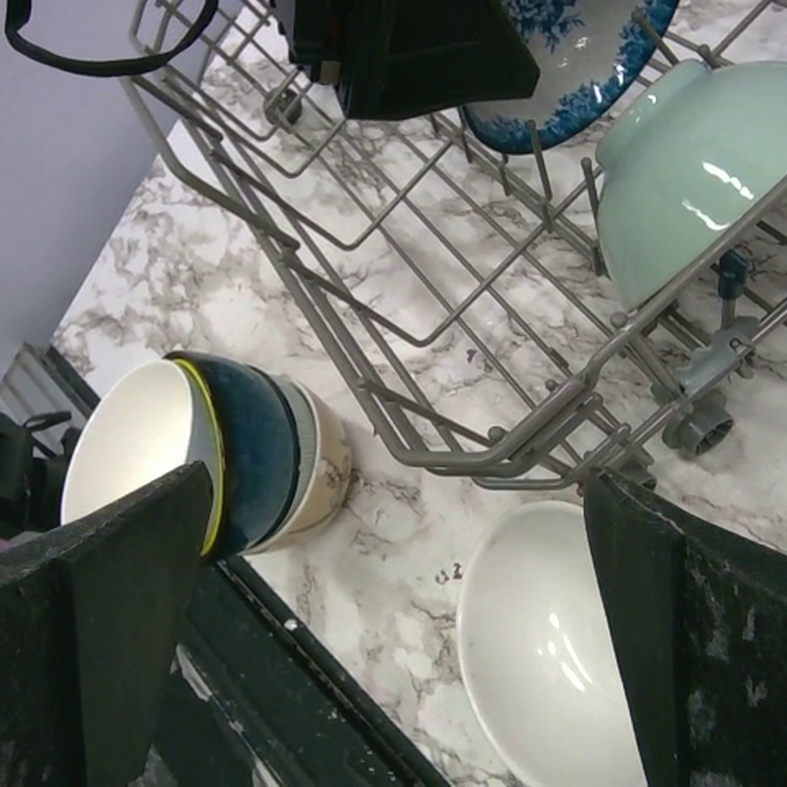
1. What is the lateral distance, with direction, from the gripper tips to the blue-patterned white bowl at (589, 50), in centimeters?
right by 9 centimeters
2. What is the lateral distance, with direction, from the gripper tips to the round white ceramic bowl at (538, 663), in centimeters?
right by 6 centimeters
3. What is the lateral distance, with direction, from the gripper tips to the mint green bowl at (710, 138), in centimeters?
right by 11 centimeters
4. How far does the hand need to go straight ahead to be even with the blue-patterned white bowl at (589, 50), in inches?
9 inches
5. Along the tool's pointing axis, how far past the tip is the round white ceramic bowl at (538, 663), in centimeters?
2 centimeters
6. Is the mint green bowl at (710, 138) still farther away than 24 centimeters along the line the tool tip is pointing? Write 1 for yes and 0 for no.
0
